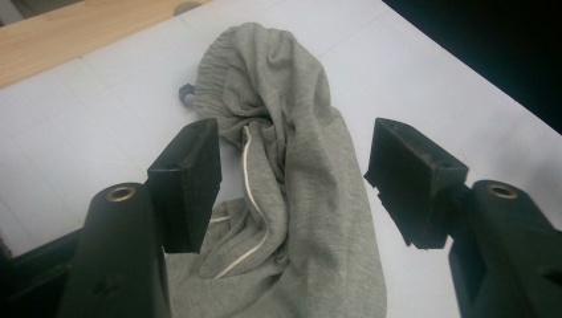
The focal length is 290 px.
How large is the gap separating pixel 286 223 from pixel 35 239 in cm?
19.3

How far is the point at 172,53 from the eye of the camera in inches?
12.68

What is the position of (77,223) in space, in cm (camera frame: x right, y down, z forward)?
(-16.3, 5.1, 22.9)

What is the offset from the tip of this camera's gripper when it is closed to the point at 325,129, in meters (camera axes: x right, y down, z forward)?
(0.030, -0.019, 0.122)

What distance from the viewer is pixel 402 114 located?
352 millimetres

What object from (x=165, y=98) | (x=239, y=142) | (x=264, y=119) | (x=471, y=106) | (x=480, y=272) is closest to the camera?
(x=480, y=272)

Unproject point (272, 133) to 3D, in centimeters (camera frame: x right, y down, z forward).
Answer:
(-0.7, -1.9, 21.0)

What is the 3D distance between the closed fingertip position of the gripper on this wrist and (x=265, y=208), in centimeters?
10.5

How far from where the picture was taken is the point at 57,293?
0.063 metres

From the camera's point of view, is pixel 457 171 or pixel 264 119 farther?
pixel 264 119

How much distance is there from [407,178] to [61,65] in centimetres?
34.3

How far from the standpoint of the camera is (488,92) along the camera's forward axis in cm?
39.7

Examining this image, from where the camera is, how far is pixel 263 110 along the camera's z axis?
8.92 inches

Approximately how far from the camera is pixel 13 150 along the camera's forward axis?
244 mm

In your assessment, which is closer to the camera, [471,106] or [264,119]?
[264,119]

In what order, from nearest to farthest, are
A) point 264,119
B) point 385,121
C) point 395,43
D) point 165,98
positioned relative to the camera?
1. point 385,121
2. point 264,119
3. point 165,98
4. point 395,43

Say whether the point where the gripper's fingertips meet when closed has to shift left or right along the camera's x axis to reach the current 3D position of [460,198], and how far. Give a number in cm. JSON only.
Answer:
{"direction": "right", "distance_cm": 4.4}

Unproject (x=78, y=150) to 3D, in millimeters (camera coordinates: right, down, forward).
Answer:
(-181, -8, 254)

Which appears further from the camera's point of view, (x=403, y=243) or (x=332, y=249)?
(x=403, y=243)

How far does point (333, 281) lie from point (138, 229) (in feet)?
0.480

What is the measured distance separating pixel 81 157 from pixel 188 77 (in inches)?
5.13

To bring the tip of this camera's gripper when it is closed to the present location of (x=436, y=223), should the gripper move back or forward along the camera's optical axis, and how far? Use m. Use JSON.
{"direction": "back", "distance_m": 0.027}

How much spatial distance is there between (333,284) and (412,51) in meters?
0.362

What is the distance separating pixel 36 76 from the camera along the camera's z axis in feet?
0.912

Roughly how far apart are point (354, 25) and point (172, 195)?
410 mm

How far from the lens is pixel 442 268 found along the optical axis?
27.5cm

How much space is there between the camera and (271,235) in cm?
20.1
